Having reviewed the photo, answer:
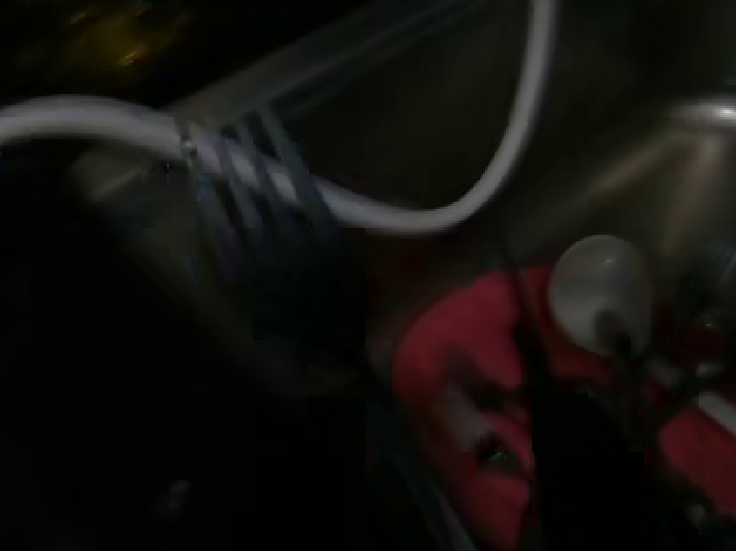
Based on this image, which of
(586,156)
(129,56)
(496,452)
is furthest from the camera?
(586,156)

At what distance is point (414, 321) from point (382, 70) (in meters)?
0.162

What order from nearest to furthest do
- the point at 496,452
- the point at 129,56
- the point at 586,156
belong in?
the point at 129,56
the point at 496,452
the point at 586,156

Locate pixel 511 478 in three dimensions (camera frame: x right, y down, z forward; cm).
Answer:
(7.9, 11.2, 38.6)

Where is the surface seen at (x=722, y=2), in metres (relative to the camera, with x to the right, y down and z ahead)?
(0.241, -0.186, 0.487)

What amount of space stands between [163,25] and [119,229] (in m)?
0.116

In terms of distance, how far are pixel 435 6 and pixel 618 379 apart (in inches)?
9.25

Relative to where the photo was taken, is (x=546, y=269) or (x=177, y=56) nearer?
(x=177, y=56)

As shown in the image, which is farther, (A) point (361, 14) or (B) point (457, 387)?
(B) point (457, 387)

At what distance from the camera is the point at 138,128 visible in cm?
28.2

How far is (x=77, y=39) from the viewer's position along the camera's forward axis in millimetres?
304

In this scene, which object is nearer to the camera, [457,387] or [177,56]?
[177,56]

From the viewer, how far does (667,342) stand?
42.8cm

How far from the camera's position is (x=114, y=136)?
281mm

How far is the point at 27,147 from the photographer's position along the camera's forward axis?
278 millimetres

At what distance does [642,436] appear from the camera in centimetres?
39.2

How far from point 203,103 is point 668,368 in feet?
0.988

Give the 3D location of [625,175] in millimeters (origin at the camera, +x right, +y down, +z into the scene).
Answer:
(190, -74, 526)

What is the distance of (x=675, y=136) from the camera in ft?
1.784

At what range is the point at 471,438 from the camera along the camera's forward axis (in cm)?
40.1

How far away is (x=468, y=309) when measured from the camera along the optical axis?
1.493 ft

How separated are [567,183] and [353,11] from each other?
0.735ft

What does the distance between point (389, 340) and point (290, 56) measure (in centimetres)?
18.6
